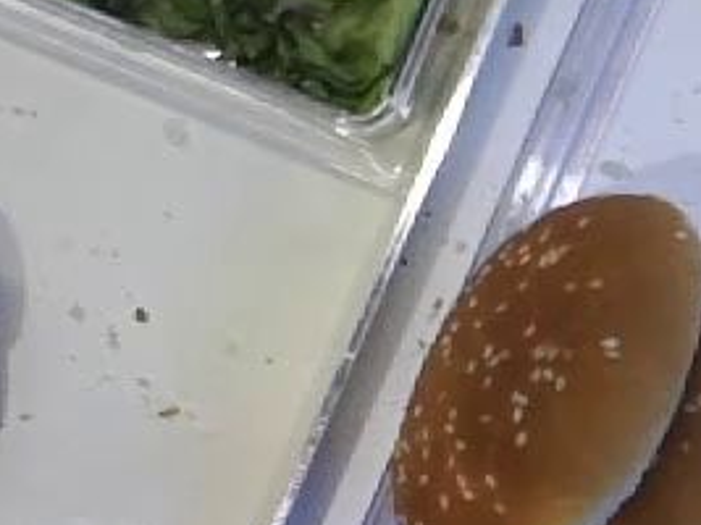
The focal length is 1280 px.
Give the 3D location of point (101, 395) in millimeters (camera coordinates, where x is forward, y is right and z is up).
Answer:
(333, -65, -35)

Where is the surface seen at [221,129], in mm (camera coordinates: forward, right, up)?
(334, -33, 34)

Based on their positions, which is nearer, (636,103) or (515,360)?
(515,360)

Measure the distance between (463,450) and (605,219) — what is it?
5.2 centimetres

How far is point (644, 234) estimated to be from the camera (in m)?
0.239

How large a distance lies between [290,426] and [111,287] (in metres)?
0.059

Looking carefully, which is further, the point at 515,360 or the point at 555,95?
the point at 555,95

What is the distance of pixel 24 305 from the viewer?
1.109 feet

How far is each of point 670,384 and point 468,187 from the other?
109mm

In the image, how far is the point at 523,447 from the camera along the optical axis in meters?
0.229

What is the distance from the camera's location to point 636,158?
12.60 inches

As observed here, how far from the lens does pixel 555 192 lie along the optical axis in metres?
0.322

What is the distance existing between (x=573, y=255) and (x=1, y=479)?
6.80 inches

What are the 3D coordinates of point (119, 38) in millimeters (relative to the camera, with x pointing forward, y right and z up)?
(338, -60, 58)

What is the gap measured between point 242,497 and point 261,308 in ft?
0.160

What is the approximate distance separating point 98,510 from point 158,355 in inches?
1.71

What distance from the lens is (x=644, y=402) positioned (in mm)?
226

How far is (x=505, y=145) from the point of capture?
0.325m

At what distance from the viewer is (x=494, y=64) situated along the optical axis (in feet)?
1.072

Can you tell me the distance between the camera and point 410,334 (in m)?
0.325

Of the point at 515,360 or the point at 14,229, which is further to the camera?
the point at 14,229
